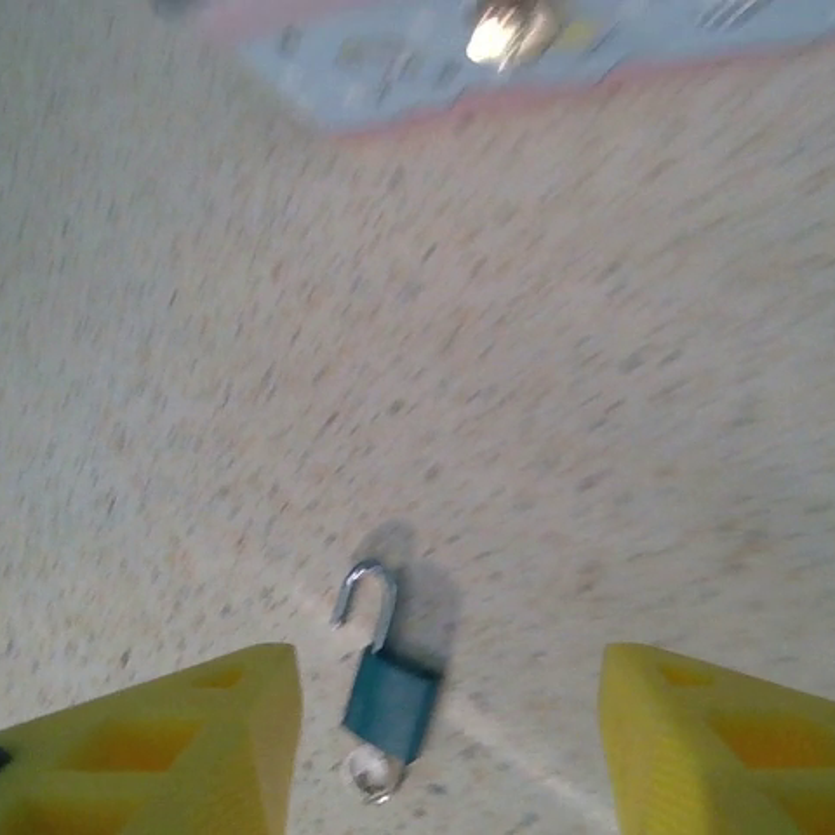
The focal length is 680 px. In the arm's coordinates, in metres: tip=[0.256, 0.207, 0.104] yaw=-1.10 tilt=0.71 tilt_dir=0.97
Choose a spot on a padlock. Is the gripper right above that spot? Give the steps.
Padlock: pixel (392, 700)
Going straight down, the gripper lands at: (587, 605)
Gap right in the image: about -0.055 m
Gap up in the image: about -0.027 m
Image right, in the arm's axes = (cos(yaw), sin(yaw)) = (cos(-1.10), sin(-1.10)) = (0.454, -0.891)
Image up, in the arm's axes = (-sin(yaw), cos(yaw)) = (0.891, 0.454)
Move = gap right * image right + gap up * image up = -0.055 * (0.454, -0.891) + (-0.027) * (0.891, 0.454) = (-0.049, 0.037) m
New position = tip + move = (0.256, 0.207) + (-0.049, 0.037) = (0.207, 0.244) m
Length of the move = sqrt((-0.049)^2 + 0.037^2) = 0.061 m
Lined up (within 0.02 m)? 0.061 >= 0.02, so no
